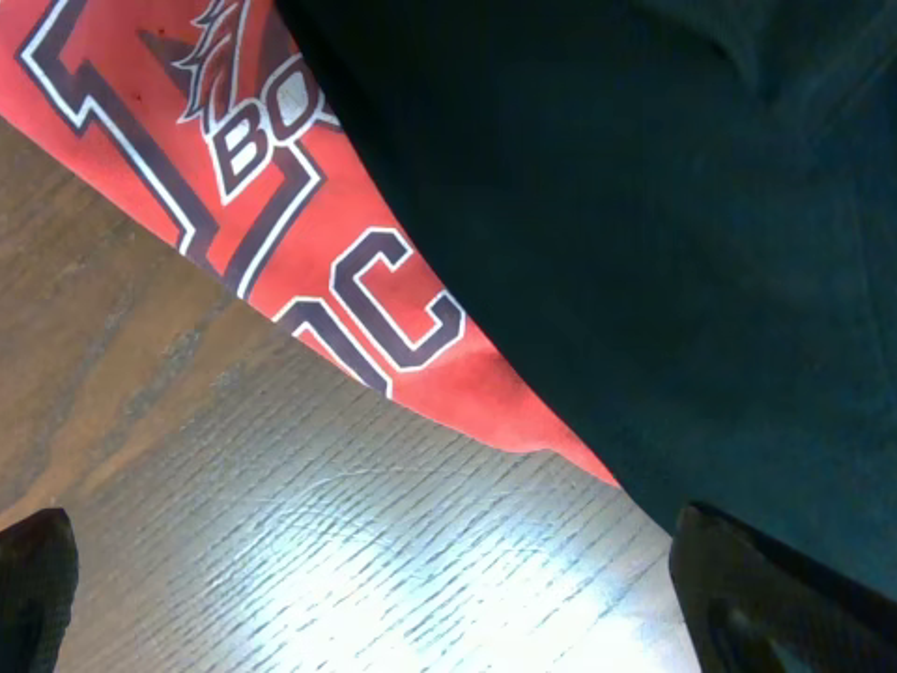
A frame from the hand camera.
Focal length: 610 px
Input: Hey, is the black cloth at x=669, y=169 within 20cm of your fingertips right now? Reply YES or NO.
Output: YES
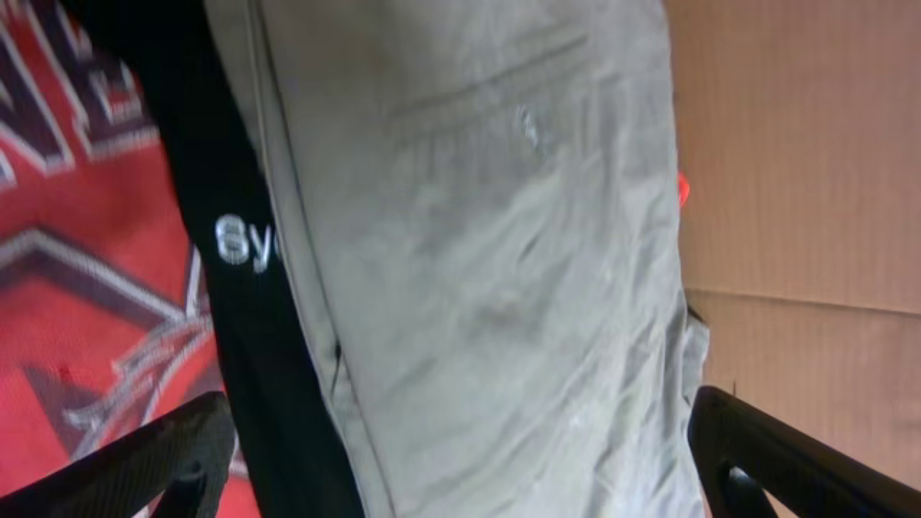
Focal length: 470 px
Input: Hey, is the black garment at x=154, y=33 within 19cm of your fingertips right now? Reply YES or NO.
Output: YES
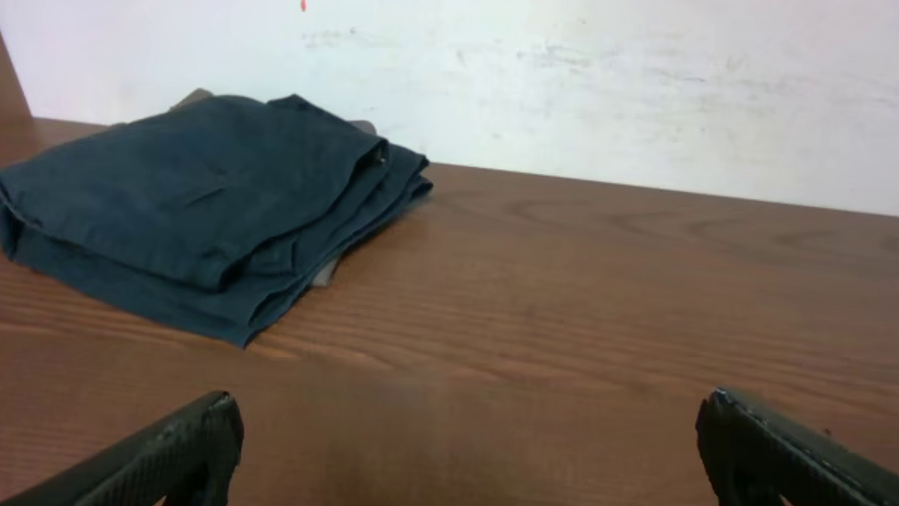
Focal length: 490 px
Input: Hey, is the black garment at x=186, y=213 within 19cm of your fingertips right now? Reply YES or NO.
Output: NO
